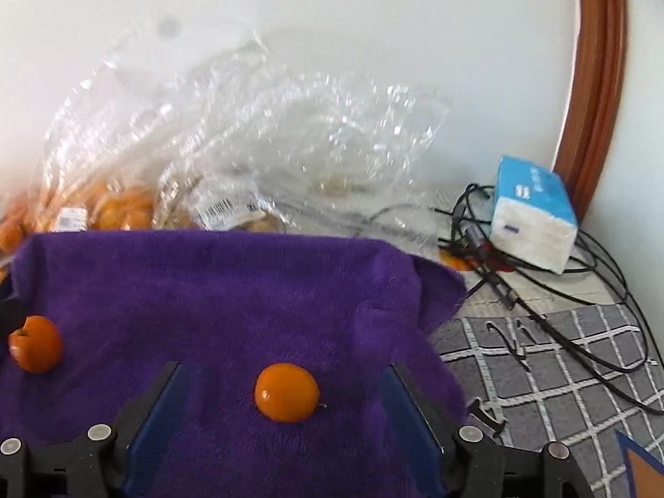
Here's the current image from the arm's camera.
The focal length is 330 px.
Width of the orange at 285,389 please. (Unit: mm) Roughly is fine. 33
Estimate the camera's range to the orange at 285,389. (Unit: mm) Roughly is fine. 158
